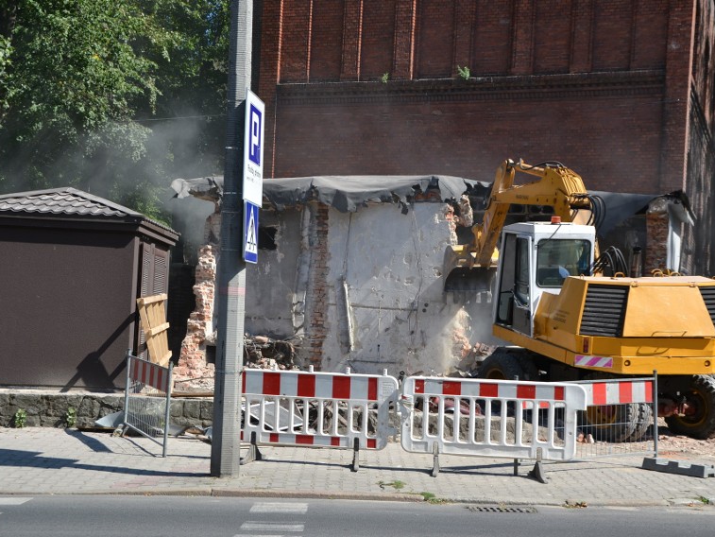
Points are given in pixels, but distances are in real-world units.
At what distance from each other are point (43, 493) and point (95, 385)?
3.74 meters

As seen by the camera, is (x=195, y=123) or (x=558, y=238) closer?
(x=558, y=238)

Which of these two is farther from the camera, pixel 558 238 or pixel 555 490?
pixel 558 238

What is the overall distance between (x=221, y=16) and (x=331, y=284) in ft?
71.7

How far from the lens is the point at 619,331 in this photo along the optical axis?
36.6 ft

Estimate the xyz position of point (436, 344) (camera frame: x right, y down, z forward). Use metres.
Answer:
(1.54, 1.47, 16.52)

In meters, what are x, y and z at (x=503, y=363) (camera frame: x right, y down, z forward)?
(2.24, 1.45, 13.01)

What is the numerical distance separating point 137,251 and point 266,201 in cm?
539

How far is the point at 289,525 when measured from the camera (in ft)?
22.5

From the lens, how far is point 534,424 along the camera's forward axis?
8899 mm

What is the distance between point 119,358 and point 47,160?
66.0ft

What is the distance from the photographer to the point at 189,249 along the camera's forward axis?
33243 millimetres

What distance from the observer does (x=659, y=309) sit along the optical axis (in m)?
11.3

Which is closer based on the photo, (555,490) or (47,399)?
(555,490)

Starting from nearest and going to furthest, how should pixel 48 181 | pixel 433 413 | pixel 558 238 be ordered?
pixel 433 413 → pixel 558 238 → pixel 48 181

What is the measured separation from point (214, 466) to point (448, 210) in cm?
906

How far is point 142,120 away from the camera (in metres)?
32.5

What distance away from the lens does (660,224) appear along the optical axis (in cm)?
1720

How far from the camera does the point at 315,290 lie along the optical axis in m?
16.9

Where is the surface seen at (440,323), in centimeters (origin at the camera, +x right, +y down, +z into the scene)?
(161, 107, 1652)

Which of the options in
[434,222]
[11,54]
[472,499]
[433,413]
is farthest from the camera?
[11,54]

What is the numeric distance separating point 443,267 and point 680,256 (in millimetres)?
6666

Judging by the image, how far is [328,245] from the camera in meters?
16.9
